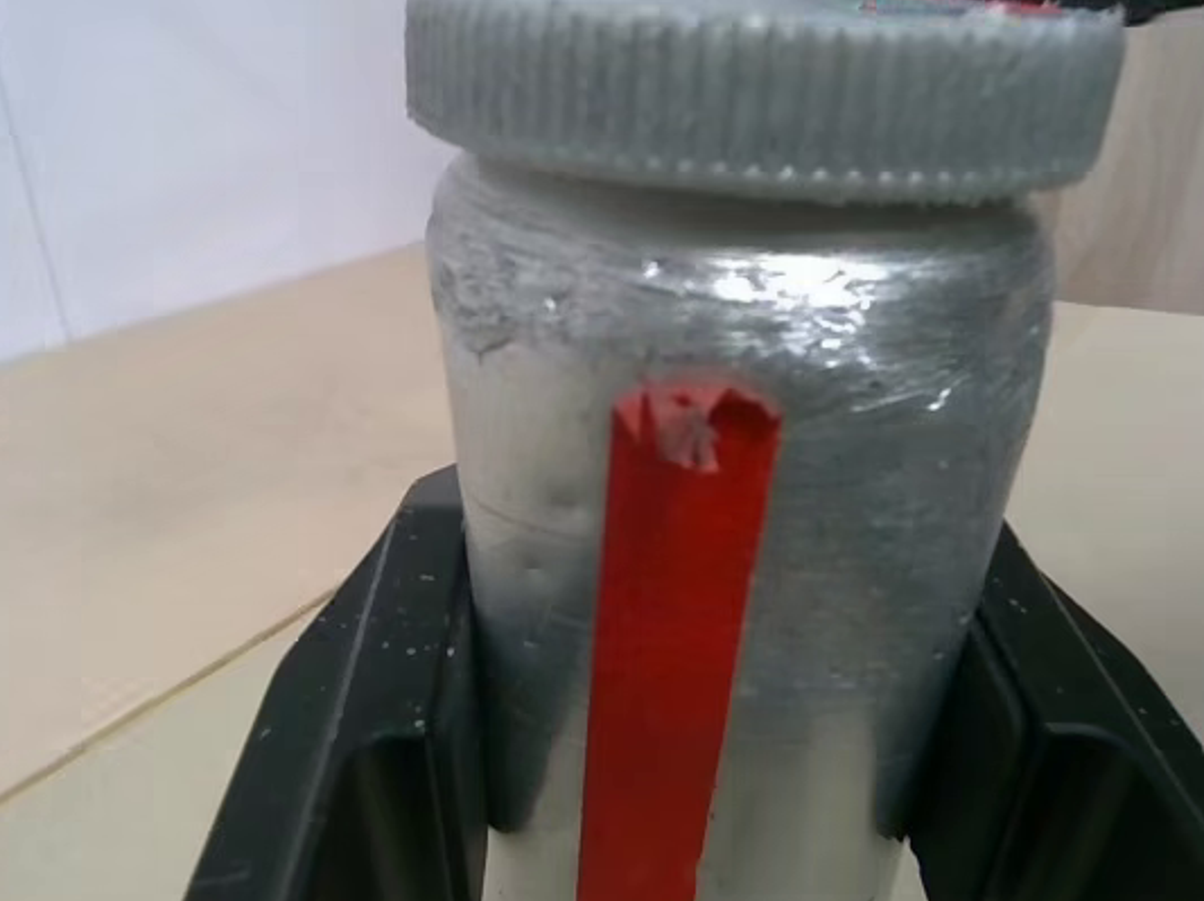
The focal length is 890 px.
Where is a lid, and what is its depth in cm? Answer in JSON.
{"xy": [611, 102], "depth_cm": 5.1}
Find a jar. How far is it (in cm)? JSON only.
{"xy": [746, 188], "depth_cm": 5.1}
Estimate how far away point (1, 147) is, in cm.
49.8
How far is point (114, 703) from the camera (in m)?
0.244
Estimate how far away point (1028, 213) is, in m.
0.060
